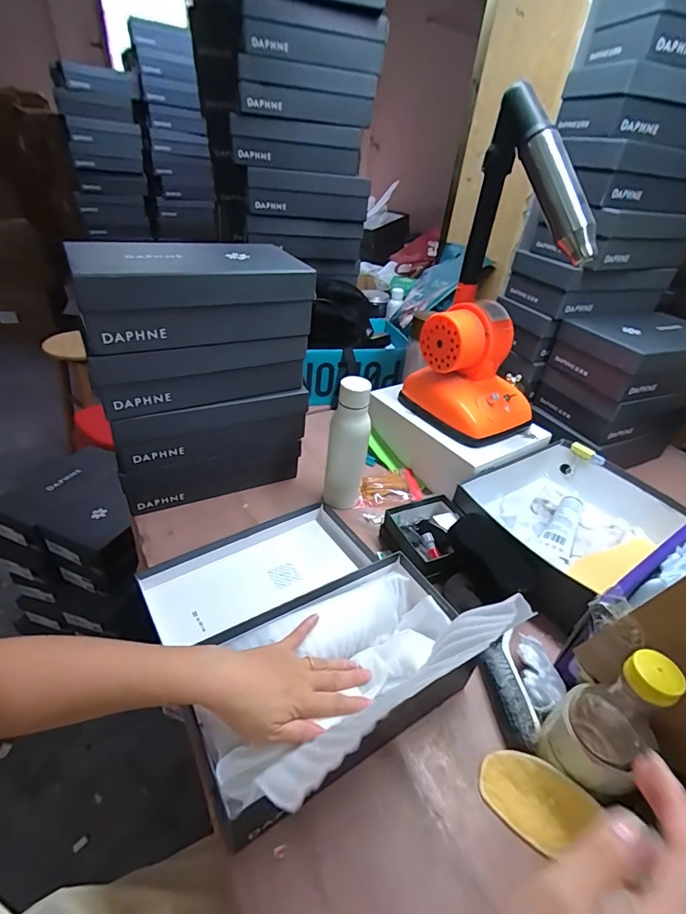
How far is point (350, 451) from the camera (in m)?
0.674
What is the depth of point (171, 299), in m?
0.546
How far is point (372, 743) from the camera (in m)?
0.431
